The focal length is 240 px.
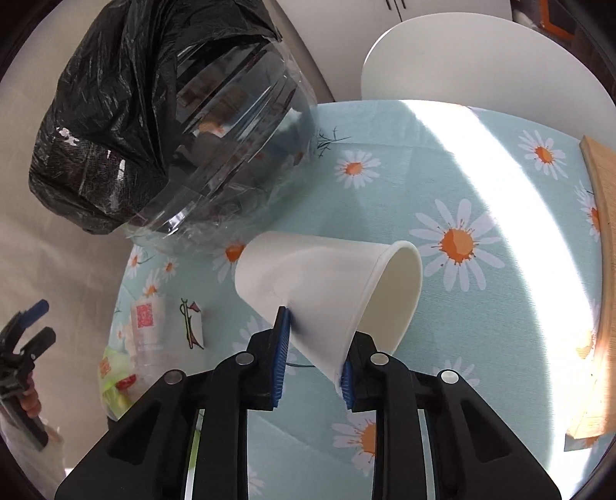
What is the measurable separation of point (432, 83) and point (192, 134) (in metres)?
0.263

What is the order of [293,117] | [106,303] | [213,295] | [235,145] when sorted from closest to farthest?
1. [235,145]
2. [293,117]
3. [213,295]
4. [106,303]

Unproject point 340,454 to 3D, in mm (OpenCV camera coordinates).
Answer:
(23, 135, 117)

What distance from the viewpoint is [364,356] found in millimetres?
82

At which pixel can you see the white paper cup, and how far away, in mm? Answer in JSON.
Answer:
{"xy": [327, 277], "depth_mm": 101}

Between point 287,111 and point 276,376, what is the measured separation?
6.00 inches

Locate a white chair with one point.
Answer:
(481, 65)

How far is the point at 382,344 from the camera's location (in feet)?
0.422

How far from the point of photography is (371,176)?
17.7 cm

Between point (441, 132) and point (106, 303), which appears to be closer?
point (441, 132)

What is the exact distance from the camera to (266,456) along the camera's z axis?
0.446 ft

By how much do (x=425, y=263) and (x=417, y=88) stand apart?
0.713 ft

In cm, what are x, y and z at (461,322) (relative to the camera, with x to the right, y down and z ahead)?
(9.3, 4.0, 11.7)

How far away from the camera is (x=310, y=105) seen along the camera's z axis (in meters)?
0.165

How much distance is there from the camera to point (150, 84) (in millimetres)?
59

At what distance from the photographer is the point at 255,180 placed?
0.496 ft

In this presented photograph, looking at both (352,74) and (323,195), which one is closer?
(323,195)

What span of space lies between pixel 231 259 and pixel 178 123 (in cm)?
14.4

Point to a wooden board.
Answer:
(605,269)

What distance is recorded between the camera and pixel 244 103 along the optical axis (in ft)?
0.360

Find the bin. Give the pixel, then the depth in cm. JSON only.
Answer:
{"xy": [231, 154], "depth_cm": 12.5}
